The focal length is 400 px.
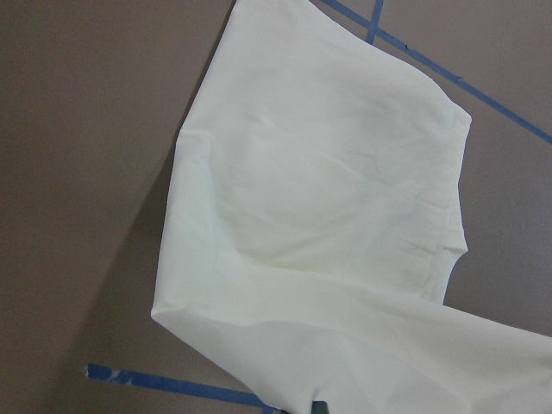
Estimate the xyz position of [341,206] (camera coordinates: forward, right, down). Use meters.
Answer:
(0.369, 0.060, -0.003)

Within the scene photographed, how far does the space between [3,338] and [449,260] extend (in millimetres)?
379

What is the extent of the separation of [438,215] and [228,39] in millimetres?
262

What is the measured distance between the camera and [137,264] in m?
0.301

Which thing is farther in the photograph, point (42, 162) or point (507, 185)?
point (507, 185)

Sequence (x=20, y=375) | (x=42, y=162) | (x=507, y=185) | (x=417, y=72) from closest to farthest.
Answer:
(x=20, y=375) → (x=42, y=162) → (x=417, y=72) → (x=507, y=185)

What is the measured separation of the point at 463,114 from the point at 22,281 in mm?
435

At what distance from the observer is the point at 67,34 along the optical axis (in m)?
0.314

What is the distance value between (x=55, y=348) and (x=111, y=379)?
0.043 metres

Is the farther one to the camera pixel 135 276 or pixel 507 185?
pixel 507 185

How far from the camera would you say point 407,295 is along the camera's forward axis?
368 millimetres

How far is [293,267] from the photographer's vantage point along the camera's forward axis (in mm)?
345

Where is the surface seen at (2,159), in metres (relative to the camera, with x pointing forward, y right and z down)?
(0.284, -0.195, -0.035)

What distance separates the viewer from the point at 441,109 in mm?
413

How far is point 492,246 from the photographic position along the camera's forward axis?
41.9 centimetres

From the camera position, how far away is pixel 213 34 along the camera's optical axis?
1.177 ft

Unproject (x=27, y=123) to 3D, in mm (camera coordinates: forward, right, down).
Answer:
(294, -183, -63)

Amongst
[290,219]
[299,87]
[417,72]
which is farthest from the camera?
[417,72]

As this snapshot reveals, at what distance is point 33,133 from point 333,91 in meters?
0.255

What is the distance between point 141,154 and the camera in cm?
32.0

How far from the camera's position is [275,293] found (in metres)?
0.315

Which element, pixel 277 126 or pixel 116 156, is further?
pixel 277 126

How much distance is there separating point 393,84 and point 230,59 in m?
0.163
